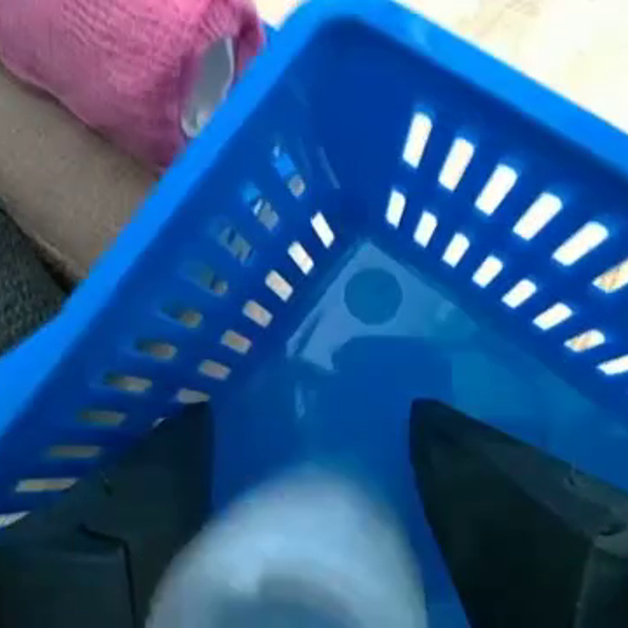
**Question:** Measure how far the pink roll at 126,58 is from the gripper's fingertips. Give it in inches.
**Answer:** 3.0 in.

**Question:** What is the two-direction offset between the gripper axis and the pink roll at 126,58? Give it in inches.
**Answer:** Left by 1.4 in, up by 2.6 in.

